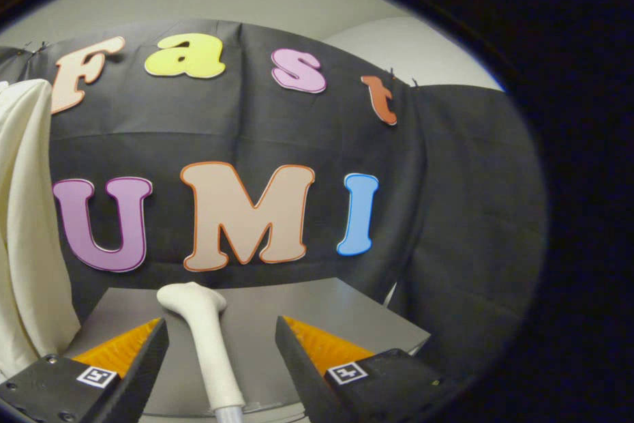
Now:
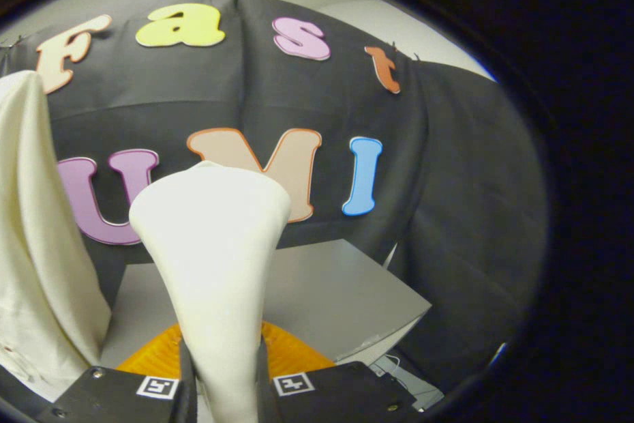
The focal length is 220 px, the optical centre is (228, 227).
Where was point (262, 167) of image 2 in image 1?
[253, 203]
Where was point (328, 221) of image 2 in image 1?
[321, 261]
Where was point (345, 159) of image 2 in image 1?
[339, 197]
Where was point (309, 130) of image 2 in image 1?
[302, 166]
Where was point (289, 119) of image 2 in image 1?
[282, 155]
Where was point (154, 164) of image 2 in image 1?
[148, 193]
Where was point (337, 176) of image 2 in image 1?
[331, 215]
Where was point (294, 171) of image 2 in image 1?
[286, 209]
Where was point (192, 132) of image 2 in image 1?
[187, 164]
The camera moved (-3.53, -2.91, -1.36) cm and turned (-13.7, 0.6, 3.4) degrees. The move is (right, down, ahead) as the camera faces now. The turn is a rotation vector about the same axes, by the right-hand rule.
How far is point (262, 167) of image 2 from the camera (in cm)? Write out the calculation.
Match in image 1: (253, 203)
Lens distortion: too large to triangulate
Depth ≈ 54.2 cm
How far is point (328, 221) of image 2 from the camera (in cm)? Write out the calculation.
Match in image 1: (321, 261)
Lens distortion: too large to triangulate
Depth ≈ 66.0 cm
